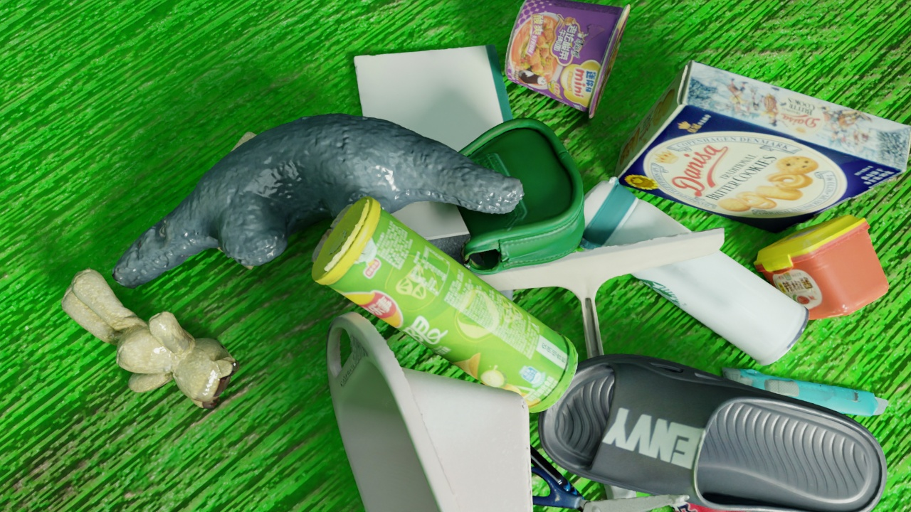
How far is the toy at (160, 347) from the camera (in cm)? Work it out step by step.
Opposite edges: (62, 297), (220, 393)
Physical size parallel to the image plane ≈ 15.6 cm
Size in pixels = √((220 − 62)² + (393 − 297)²) = 185 px
Focal length ≈ 650 px
Distance from the camera = focal length × physical size ÷ size in pixels = 650 × 15.6 ÷ 185 = 54.8 cm
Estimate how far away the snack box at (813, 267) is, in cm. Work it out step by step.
Opposite edges: (755, 265), (869, 226)
Physical size parallel to the image plane ≈ 11.3 cm
Size in pixels = √((869 − 755)² + (265 − 226)²) = 120 px
Distance from the camera = focal length × physical size ÷ size in pixels = 650 × 11.3 ÷ 120 = 61.2 cm
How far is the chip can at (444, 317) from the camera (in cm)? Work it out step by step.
Opposite edges: (329, 230), (571, 379)
Physical size parallel to the image plane ≈ 21.8 cm
Size in pixels = √((571 − 329)² + (379 − 230)²) = 284 px
Distance from the camera = focal length × physical size ÷ size in pixels = 650 × 21.8 ÷ 284 = 49.9 cm
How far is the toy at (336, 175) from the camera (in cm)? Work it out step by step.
Opposite edges: (113, 271), (520, 183)
Physical size parallel to the image plane ≈ 35.4 cm
Size in pixels = √((520 − 113)² + (271 − 183)²) = 416 px
Distance from the camera = focal length × physical size ÷ size in pixels = 650 × 35.4 ÷ 416 = 55.3 cm
